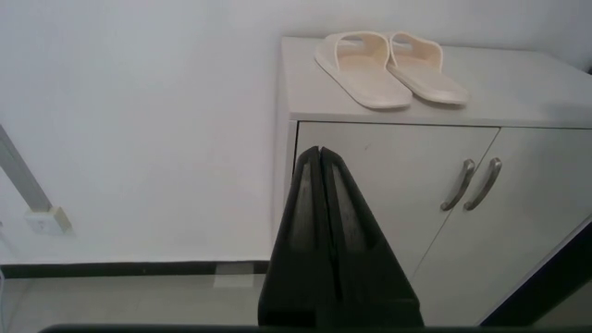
Say how far the spot at pixel <499, 207> is from the white cabinet near <371, 176>.
24.5 centimeters
What distance is the spot at pixel <84, 265> from the camera at?
89.6 centimeters
Tell me how far into the scene the spot at pixel <497, 81> sits, measured from the camera.
46.7 centimeters
